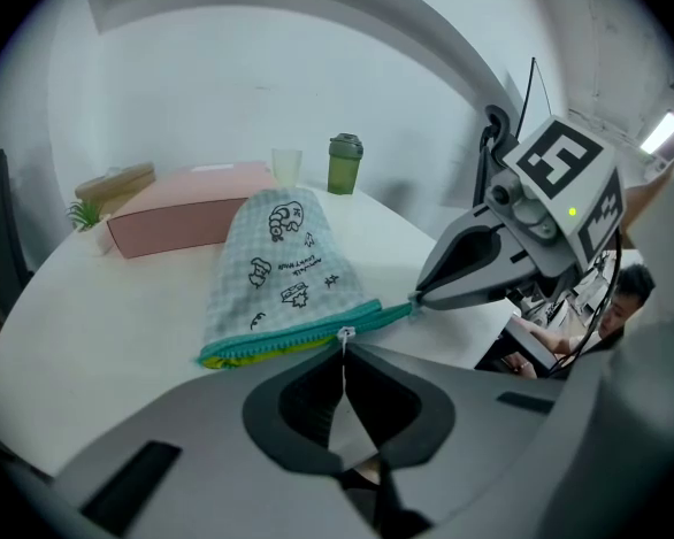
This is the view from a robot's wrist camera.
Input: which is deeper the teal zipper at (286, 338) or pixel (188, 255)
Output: pixel (188, 255)
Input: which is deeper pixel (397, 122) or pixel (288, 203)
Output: pixel (397, 122)
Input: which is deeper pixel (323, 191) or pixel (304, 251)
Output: pixel (323, 191)
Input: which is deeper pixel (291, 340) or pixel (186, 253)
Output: pixel (186, 253)
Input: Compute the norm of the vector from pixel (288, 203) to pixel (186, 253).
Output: 0.149m
